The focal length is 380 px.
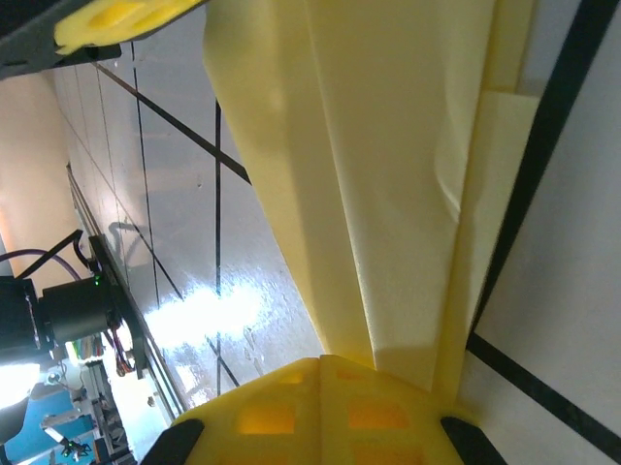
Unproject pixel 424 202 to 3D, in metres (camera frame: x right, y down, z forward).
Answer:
(0.020, -0.006, 0.067)

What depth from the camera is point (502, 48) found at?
0.169 feet

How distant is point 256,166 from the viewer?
110 mm

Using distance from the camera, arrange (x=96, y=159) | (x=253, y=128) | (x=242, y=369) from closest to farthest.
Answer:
(x=253, y=128), (x=242, y=369), (x=96, y=159)

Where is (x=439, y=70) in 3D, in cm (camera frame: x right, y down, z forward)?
(2.0, -2.5, 5.8)

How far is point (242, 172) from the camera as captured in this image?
0.123 m

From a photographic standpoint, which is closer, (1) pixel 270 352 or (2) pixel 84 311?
(1) pixel 270 352

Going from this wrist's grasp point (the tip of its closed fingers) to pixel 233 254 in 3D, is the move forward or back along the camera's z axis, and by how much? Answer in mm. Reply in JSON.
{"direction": "forward", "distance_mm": 50}

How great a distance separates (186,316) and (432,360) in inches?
6.80

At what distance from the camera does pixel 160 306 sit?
0.270 m

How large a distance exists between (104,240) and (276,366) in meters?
0.375

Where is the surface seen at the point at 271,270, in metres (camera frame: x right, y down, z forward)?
(-0.012, 0.011, 0.121)

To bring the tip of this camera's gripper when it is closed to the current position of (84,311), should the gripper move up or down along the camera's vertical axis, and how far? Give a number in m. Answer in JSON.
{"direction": "down", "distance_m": 0.043}

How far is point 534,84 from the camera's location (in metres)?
0.050

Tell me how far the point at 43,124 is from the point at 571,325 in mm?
709

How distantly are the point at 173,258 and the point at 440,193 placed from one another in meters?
0.179

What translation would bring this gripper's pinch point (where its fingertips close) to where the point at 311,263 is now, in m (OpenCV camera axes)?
(-0.002, -0.028, 0.007)

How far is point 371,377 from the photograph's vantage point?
77mm

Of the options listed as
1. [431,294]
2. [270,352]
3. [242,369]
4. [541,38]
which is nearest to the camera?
[541,38]

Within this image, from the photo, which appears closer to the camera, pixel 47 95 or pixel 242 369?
pixel 242 369

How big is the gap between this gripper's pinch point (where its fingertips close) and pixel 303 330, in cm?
2.2

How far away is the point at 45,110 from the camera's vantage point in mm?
569

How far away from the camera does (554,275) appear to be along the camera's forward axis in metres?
0.053

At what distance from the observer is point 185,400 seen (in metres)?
0.270

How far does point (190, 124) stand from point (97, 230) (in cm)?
39.2

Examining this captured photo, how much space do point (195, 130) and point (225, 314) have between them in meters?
0.077

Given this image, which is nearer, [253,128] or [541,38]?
[541,38]
